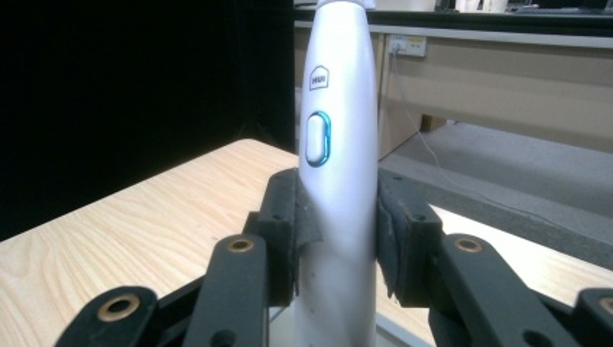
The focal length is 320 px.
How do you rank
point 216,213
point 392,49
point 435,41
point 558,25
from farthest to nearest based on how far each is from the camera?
point 392,49
point 435,41
point 558,25
point 216,213

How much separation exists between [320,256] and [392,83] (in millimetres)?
1708

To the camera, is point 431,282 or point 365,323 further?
point 365,323

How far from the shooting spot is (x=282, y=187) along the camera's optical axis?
0.09 m

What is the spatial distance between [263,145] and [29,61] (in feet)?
1.48

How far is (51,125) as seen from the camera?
0.61 m

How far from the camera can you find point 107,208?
401 millimetres

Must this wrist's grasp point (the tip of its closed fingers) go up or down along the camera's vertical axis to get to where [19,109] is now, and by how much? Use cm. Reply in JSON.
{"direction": "up", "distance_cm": 12.3}

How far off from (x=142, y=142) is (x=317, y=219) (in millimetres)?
798

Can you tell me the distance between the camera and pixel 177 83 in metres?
0.82

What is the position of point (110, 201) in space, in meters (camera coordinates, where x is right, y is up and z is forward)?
(-0.258, -0.038, 0.413)

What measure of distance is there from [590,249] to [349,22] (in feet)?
5.35

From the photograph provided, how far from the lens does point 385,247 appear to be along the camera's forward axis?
0.09 meters

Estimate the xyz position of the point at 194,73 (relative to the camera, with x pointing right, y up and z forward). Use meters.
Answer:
(-0.307, 0.277, 0.864)

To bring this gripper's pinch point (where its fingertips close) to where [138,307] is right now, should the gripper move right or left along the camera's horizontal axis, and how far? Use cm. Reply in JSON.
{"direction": "left", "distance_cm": 4.0}

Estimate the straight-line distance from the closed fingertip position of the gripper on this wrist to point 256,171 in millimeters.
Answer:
367

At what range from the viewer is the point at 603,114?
45.25 inches

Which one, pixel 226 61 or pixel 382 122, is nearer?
pixel 226 61

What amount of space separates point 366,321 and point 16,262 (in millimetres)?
397

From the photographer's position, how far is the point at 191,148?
90.7 cm

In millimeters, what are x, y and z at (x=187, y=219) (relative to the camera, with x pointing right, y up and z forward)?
(-143, -55, 379)

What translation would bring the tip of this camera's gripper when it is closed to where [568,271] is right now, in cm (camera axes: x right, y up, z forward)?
(24.0, -8.6, 18.3)

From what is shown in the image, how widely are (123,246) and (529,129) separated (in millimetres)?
1533

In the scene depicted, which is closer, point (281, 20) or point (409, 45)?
point (281, 20)

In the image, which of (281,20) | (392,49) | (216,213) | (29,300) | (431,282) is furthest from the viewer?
(392,49)

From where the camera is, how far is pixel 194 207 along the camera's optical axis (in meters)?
0.40

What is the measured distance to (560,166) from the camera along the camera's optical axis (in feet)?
5.74
